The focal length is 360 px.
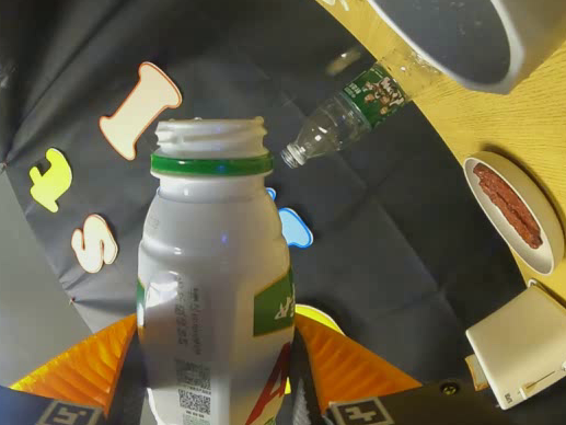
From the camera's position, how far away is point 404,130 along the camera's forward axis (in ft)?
2.305

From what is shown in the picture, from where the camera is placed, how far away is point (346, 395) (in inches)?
3.36

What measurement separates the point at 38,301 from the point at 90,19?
1.360m

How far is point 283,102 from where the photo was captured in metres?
0.783

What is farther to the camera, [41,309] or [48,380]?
[41,309]

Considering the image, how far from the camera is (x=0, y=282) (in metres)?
1.219

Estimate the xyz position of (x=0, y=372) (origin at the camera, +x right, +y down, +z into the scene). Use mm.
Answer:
(-1178, 885, 1069)

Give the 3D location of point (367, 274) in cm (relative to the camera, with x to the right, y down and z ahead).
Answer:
(18.9, 15.8, 77.3)

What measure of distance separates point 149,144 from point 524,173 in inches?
35.20

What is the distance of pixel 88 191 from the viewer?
104.4 cm

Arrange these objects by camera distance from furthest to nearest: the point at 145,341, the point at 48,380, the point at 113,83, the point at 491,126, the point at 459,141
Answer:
the point at 113,83 > the point at 459,141 > the point at 491,126 > the point at 145,341 > the point at 48,380

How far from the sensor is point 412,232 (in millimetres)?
726

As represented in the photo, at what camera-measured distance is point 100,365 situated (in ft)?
0.293

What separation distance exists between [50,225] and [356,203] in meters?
1.109

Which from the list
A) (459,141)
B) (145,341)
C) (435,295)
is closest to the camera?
(145,341)

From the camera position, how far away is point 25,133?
1.052m

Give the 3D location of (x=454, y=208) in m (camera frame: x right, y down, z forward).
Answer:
(0.357, 0.000, 0.686)

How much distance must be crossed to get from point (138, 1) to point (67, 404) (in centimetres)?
104.9

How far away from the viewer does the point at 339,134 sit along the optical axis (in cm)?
38.7

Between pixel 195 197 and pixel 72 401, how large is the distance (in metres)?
0.073

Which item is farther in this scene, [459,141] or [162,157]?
[459,141]

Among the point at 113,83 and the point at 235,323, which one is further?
the point at 113,83

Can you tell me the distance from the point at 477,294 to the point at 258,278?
2.479 feet
